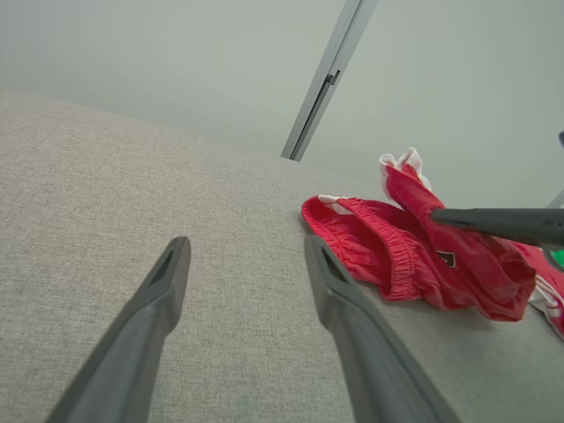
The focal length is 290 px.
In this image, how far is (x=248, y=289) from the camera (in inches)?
7.78

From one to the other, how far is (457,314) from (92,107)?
17.17 inches

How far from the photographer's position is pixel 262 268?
0.711 ft

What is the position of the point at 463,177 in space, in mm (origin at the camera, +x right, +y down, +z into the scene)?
(457, -87, 769)

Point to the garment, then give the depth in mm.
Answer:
(395,253), 234 mm

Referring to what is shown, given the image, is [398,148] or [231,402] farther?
[398,148]

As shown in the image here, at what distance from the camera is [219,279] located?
19.4cm

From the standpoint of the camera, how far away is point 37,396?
0.371 ft

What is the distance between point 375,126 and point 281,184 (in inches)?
16.78

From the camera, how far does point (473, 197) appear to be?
0.819 metres

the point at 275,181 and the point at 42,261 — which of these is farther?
the point at 275,181

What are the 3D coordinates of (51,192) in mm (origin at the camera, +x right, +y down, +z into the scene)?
(-168, -14, 191)

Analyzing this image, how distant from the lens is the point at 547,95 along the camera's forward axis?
2.197ft

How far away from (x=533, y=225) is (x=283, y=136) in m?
0.492

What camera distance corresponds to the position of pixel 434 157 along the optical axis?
720 mm

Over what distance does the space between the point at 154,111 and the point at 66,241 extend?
17.47 inches

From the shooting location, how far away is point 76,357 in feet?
0.424

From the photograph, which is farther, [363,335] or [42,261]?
[42,261]
